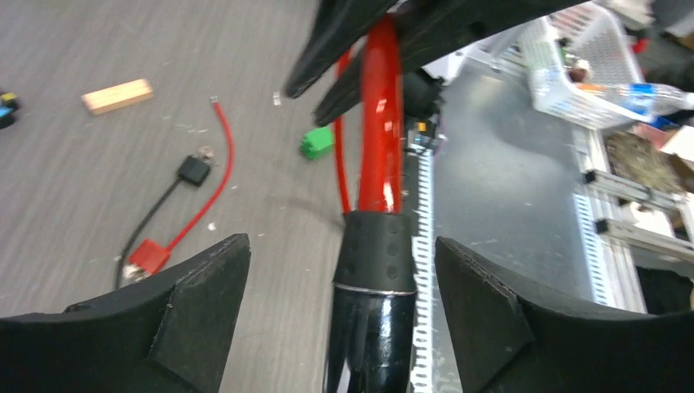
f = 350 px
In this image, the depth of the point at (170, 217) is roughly 44.0cm.
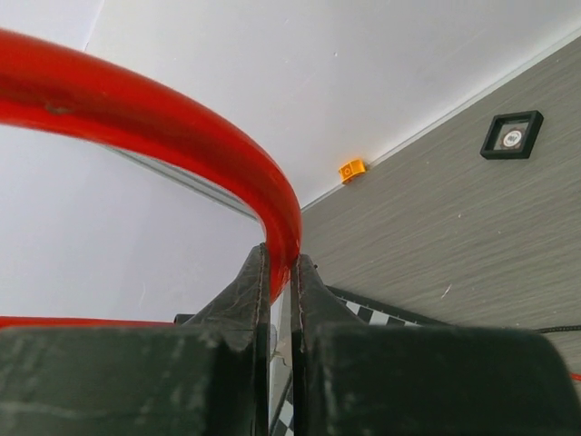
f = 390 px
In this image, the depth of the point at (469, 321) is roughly 53.0cm.
